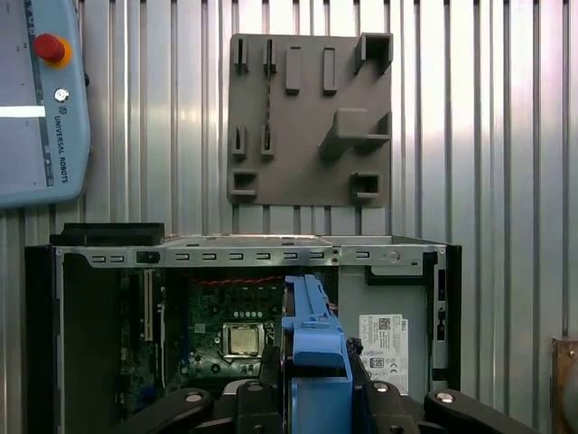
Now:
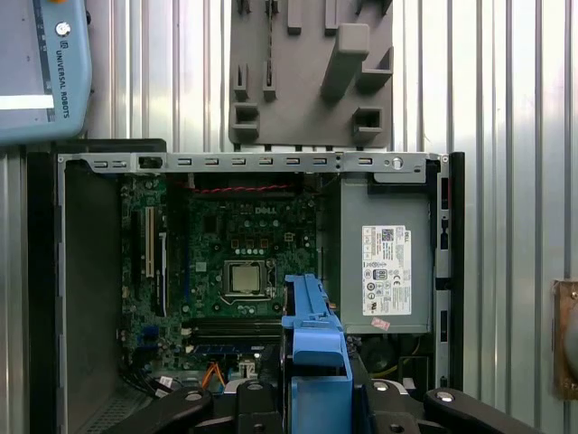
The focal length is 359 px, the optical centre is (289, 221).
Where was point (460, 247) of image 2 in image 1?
[456, 339]
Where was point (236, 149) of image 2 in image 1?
[234, 210]
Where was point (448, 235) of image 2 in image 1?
[444, 326]
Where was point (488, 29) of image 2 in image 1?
[486, 88]
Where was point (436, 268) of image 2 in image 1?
[433, 359]
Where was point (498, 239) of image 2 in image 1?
[495, 297]
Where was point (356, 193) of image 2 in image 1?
[353, 282]
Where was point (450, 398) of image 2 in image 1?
on the gripper
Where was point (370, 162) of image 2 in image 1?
[367, 255]
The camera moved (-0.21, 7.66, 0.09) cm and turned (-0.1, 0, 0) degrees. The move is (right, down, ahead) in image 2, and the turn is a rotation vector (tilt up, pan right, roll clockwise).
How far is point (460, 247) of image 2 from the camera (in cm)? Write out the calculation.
In image 1: (456, 339)
Lens distortion: small
Without the rotation = (456, 339) rotated by (0.1, 0, 0) degrees = (456, 338)
Disparity in y = 338 − 247 = 91 px
Pixels from centre = 338 − 221 = 117 px
Depth = (focal length × move down − pixels from centre × move ahead) / disparity = (359 × 7.66 − 117 × 0.09) / 91 = (2749.94 − 10.53) / 91 = 2739.41 / 91 = 30.1 cm
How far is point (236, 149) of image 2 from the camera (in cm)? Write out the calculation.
In image 1: (234, 210)
Lens distortion: small
Without the rotation = (234, 210) rotated by (0.1, 0, 0) degrees = (234, 209)
Disparity in y = 209 − 149 = 60 px
Pixels from centre = 209 − 221 = -12 px
Depth = (focal length × move down − pixels from centre × move ahead) / disparity = (359 × 7.66 − (-12) × 0.09) / 60 = (2749.94 − (-1.08)) / 60 = 2751.02 / 60 = 45.9 cm
